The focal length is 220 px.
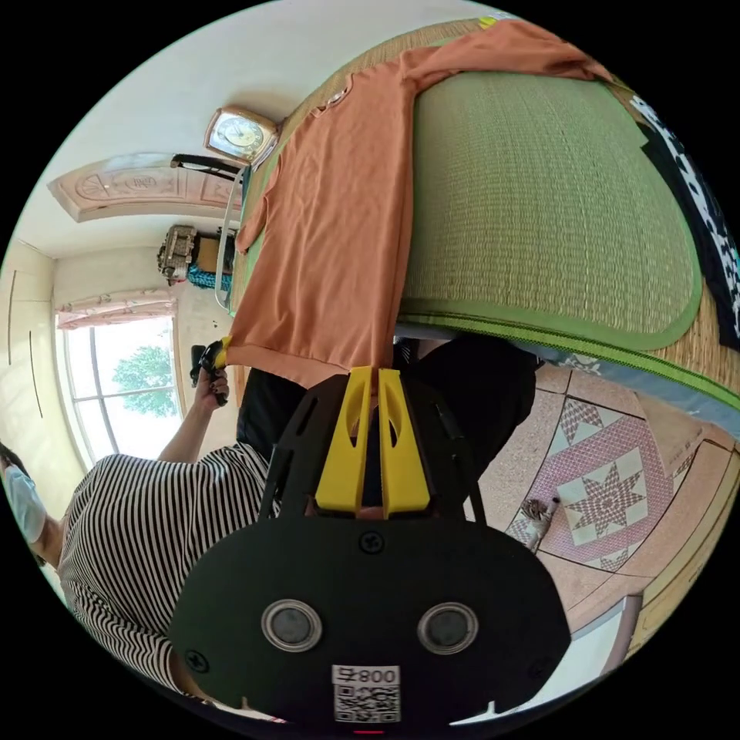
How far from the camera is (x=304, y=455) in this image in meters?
0.071

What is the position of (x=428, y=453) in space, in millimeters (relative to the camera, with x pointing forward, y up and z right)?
(73, -28, 20)

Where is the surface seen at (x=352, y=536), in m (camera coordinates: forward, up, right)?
(0.045, -0.040, -0.005)

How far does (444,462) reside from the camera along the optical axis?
0.070 metres

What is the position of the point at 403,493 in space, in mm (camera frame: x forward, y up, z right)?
(62, -37, 10)

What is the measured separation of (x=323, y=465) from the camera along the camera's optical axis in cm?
6.9

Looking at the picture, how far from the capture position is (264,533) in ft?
0.143

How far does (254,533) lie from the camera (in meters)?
0.043

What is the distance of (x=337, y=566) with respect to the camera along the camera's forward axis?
3.9 centimetres

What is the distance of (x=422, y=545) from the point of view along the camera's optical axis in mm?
43

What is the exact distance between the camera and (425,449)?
7.5 centimetres

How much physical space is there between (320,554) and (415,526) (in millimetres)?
25

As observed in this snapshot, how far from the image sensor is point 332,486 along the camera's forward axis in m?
0.063
